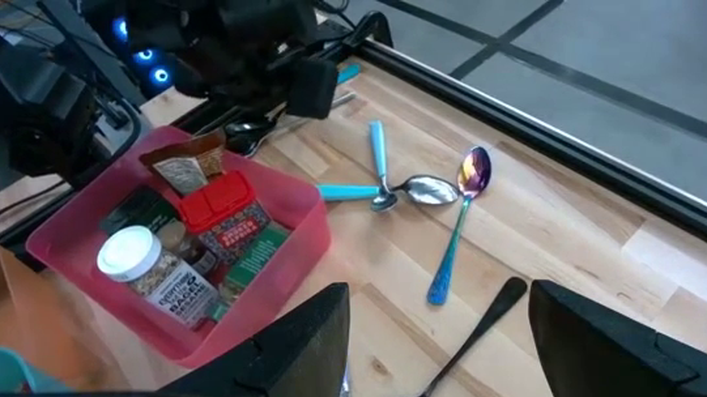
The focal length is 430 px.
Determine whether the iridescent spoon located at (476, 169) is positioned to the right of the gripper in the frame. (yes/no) Yes.
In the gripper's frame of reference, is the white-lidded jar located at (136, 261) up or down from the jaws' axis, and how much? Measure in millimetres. down: 78
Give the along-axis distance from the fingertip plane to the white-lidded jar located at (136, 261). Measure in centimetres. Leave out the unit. 19.6
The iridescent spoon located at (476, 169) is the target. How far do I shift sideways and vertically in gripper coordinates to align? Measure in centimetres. right: 6.0; down: 3.8
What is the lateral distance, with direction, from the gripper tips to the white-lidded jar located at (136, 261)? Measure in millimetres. left: 216
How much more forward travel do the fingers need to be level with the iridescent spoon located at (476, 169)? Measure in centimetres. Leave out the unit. 34.0
